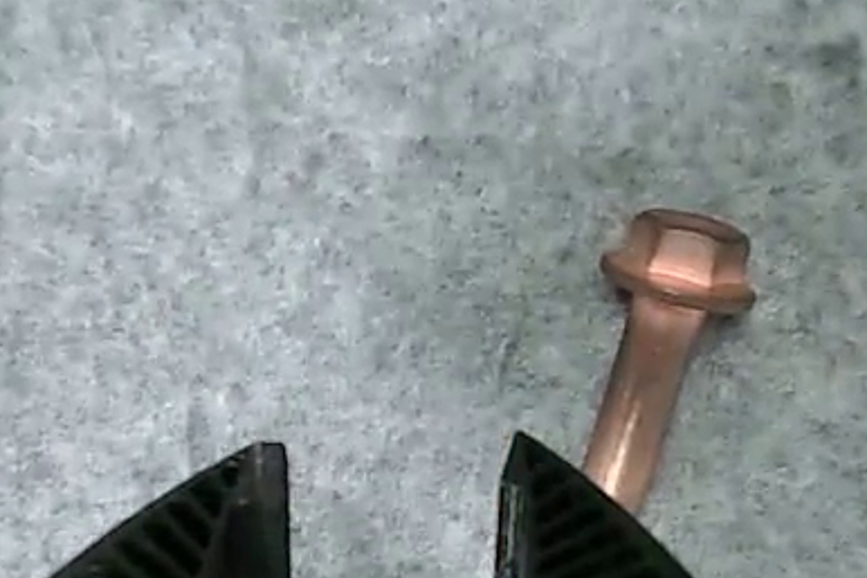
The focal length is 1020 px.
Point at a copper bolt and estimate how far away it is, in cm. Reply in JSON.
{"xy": [681, 262], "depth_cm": 13.2}
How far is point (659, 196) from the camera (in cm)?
14.3
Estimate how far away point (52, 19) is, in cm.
13.7
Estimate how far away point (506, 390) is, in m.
0.15
